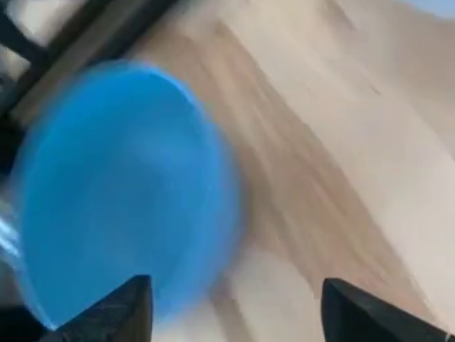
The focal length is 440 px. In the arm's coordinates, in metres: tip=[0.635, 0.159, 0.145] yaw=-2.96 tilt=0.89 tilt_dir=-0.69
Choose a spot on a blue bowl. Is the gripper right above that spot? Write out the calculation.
Blue bowl: at (121, 188)
Spot straight below the gripper: (392, 318)
Gap right in the picture ~ -0.162 m
Gap up in the picture ~ 0.092 m
Picture right, in the arm's axes = (cos(yaw), sin(yaw)) = (cos(-2.96), sin(-2.96)) = (-0.984, -0.181)
Picture up, in the arm's axes = (-sin(yaw), cos(yaw)) = (0.181, -0.984)
Move = gap right * picture right + gap up * picture up = -0.162 * (-0.984, -0.181) + 0.092 * (0.181, -0.984) = (0.176, -0.061) m
New position = tip + move = (0.635, 0.159) + (0.176, -0.061) = (0.811, 0.098) m
Length of the move = sqrt(0.176**2 + (-0.061)**2) = 0.186 m
Lined up (within 0.02 m)? 0.186 >= 0.02, so no
